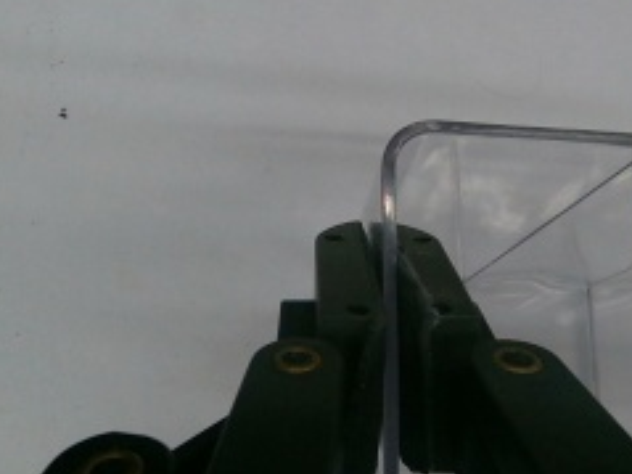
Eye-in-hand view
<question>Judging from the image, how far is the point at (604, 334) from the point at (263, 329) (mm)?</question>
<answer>Roughly 118mm.</answer>
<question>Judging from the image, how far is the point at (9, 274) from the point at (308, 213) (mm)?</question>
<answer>Roughly 95mm.</answer>
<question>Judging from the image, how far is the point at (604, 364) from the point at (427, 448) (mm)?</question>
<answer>Roughly 140mm.</answer>
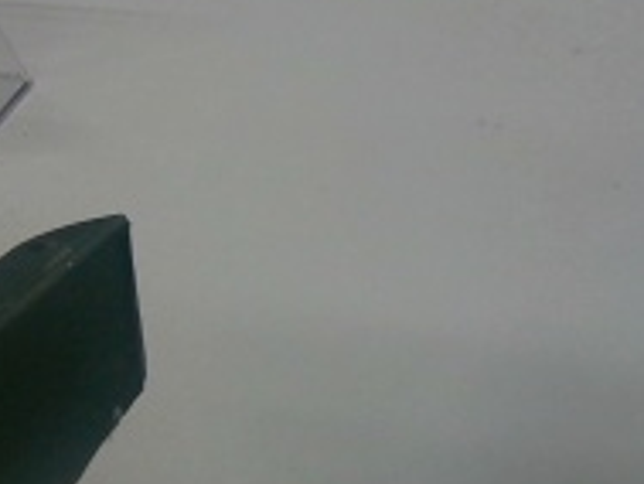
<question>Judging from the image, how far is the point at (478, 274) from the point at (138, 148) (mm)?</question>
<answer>Roughly 134mm.</answer>
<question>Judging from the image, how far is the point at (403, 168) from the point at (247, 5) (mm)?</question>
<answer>Roughly 123mm.</answer>
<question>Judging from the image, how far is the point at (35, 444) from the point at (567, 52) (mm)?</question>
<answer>Roughly 240mm.</answer>
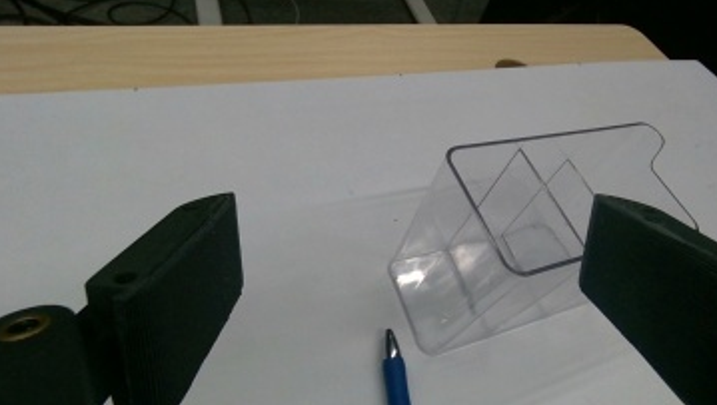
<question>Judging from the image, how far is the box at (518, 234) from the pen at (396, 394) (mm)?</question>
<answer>Roughly 101mm.</answer>
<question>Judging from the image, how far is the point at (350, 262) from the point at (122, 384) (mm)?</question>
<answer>Roughly 192mm.</answer>
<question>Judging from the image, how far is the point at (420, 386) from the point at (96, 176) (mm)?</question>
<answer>Roughly 218mm.</answer>
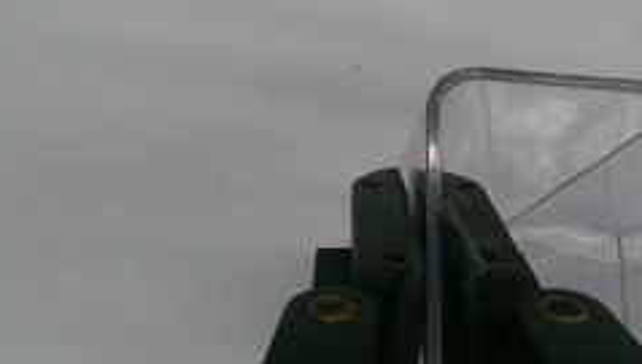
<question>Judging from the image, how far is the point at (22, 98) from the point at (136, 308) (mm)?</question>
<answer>Roughly 67mm.</answer>
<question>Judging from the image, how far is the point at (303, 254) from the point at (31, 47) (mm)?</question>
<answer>Roughly 97mm.</answer>
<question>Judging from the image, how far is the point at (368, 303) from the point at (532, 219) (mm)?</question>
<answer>Roughly 136mm.</answer>
